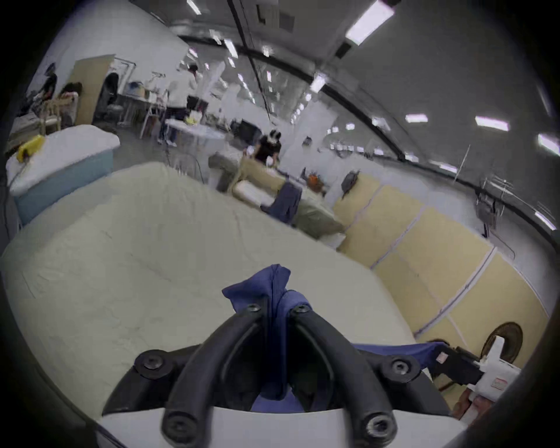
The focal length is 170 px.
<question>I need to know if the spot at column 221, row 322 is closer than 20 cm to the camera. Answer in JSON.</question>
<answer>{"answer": false}</answer>
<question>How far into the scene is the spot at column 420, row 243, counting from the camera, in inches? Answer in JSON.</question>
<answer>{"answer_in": 52.8}</answer>
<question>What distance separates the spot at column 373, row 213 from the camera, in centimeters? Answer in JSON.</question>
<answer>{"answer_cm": 226.0}</answer>
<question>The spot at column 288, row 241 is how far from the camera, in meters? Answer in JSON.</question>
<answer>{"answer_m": 0.945}</answer>
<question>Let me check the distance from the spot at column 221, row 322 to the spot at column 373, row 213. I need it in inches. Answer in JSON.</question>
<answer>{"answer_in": 98.2}</answer>
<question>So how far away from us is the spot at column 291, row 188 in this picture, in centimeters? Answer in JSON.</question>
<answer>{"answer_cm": 114.5}</answer>
